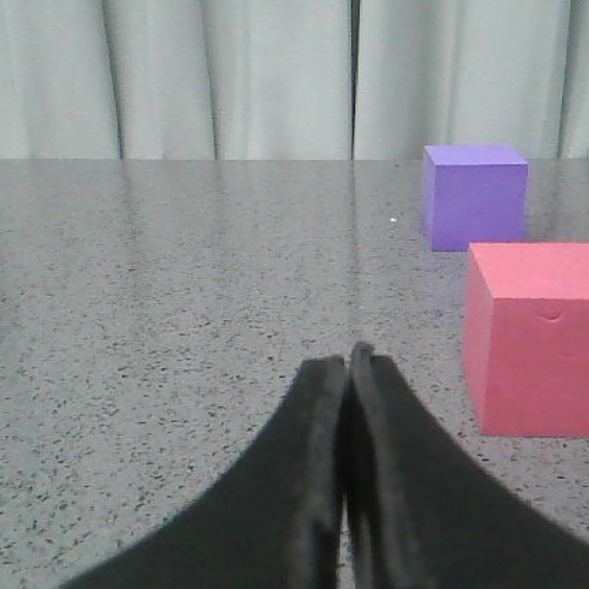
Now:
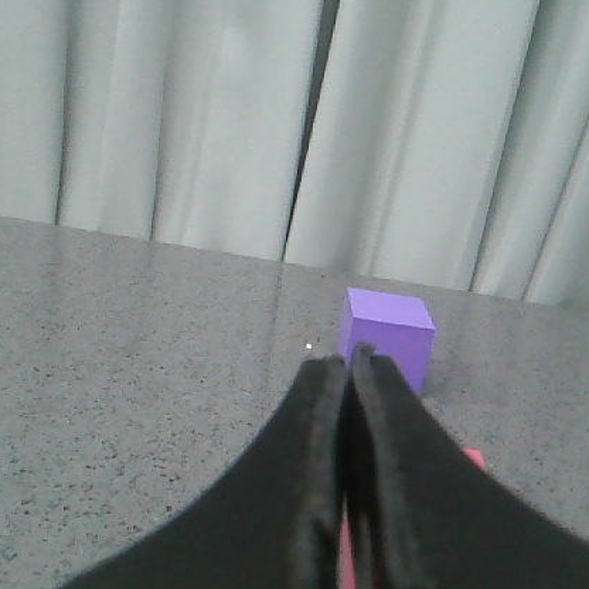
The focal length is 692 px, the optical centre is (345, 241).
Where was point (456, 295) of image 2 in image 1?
[544, 162]
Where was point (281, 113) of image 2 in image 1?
[324, 0]
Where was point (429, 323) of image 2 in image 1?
[522, 161]
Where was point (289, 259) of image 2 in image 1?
[359, 155]
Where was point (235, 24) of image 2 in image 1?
out of view
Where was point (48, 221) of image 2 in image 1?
[114, 157]
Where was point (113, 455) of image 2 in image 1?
[208, 323]
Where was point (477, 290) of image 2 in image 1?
[567, 154]
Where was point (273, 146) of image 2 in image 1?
[323, 37]
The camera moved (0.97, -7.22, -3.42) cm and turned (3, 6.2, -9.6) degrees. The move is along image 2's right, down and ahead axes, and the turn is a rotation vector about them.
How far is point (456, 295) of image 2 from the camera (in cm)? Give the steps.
Same point in image 1: (544, 162)
Lens distortion: small
With the camera's turn undone = (544, 162) rotated by (-3, -6.2, 9.6) degrees = (472, 227)
Parallax in y = 227 - 295 = -68 px
Pixels from centre = 227 - 241 = -14 px
Depth = (focal length * move down - pixels from centre * move ahead) / parallax = (692 * (-7.22) - (-14) * (-3.42)) / (-68) = (-4996.24 - 47.88) / (-68) = -5044.12 / (-68) = 74.2 cm
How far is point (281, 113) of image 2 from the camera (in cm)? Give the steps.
Same point in image 1: (324, 0)
Lens distortion: small
With the camera's turn undone = (324, 0) rotated by (-3, -6.2, 9.6) degrees = (287, 32)
Parallax in y = 32 - 113 = -81 px
Pixels from centre = 32 - 241 = -209 px
Depth = (focal length * move down - pixels from centre * move ahead) / parallax = (692 * (-7.22) - (-209) * (-3.42)) / (-81) = (-4996.24 - 714.78) / (-81) = -5711.02 / (-81) = 70.5 cm
